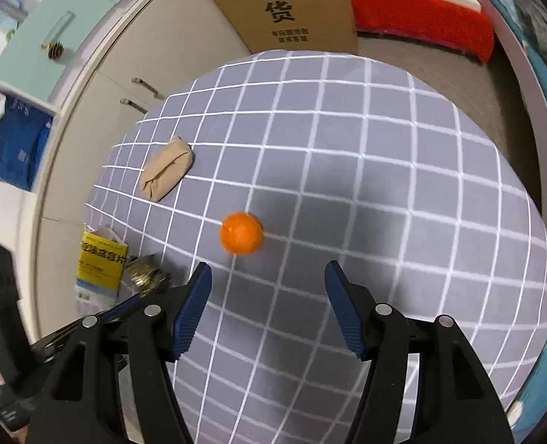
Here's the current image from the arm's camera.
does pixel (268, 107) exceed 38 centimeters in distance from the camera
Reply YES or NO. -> NO
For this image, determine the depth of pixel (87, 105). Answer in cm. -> About 35.5 centimeters
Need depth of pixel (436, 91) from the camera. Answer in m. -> About 0.124 meters
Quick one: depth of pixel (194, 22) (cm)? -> About 51.8 centimeters
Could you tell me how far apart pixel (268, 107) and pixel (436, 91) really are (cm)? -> About 14.5 centimeters
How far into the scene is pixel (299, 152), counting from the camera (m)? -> About 0.160 meters
